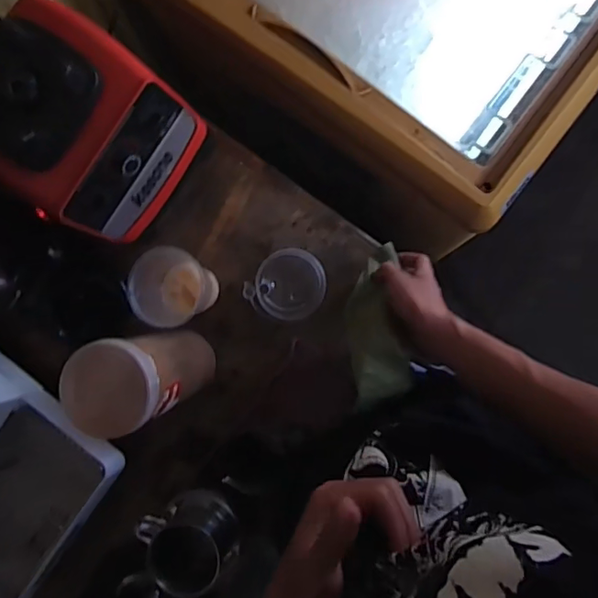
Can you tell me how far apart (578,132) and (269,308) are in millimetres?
1156

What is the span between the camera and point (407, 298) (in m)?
0.552

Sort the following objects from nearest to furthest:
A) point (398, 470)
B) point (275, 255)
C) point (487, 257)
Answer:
point (398, 470)
point (275, 255)
point (487, 257)

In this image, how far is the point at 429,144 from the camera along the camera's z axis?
0.675 meters

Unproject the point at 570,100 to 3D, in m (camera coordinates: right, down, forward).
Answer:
(0.344, -0.252, 0.684)

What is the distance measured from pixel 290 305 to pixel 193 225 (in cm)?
16.4

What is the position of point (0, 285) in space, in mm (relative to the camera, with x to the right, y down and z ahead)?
(-279, -12, 504)

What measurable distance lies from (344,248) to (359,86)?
7.85 inches

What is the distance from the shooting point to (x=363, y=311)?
0.594 m

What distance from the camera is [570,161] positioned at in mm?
1437

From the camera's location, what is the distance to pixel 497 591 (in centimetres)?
24.6

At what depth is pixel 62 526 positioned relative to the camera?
2.118ft

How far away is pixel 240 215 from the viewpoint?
68.5cm

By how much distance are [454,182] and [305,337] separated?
0.889 feet

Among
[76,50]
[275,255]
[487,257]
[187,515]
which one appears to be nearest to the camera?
[76,50]

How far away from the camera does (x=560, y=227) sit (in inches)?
58.22

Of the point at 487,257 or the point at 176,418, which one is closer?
the point at 176,418

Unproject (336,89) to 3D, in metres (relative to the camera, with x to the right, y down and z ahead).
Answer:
(0.046, -0.261, 0.670)

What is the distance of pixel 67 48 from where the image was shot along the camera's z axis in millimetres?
529

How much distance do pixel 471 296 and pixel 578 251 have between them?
13.91 inches

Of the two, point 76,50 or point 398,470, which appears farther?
point 76,50

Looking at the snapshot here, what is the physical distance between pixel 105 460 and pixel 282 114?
62.3 centimetres

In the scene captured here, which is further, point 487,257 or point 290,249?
point 487,257
